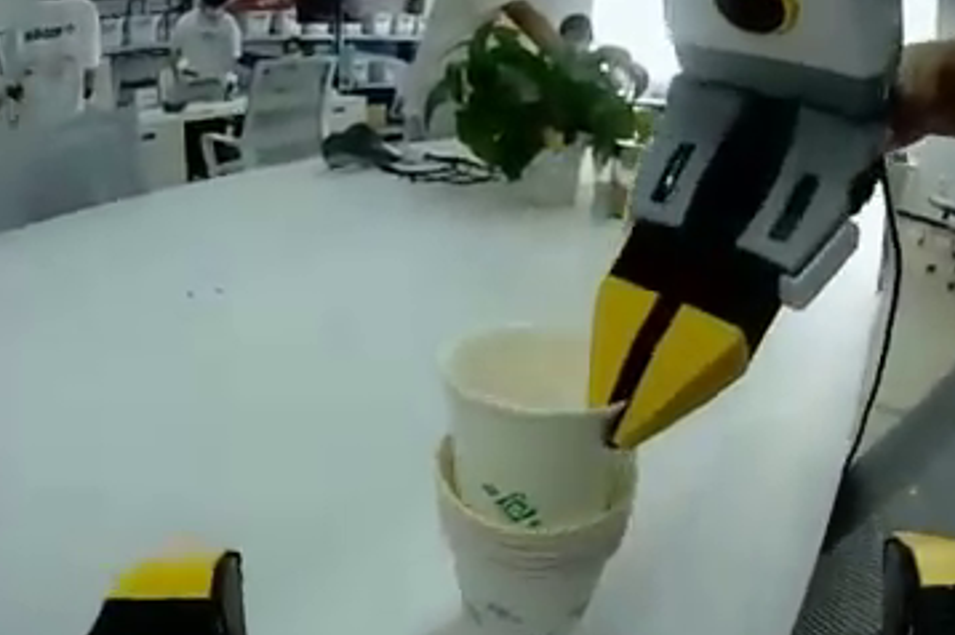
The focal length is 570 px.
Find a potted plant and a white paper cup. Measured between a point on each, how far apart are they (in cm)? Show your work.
Potted plant: pixel (532, 110), depth ≈ 84.0 cm
White paper cup: pixel (532, 457), depth ≈ 16.5 cm
Offset in the image plane ≈ 32.5 cm
Depth offset = 84.0 - 16.5 = 67.5 cm
Straight-line distance = sqrt(offset in the image plane^2 + depth offset^2) = sqrt(32.5^2 + 67.5^2) = 74.9 cm
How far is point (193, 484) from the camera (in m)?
0.28
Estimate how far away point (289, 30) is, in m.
4.79
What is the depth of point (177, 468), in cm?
29.5
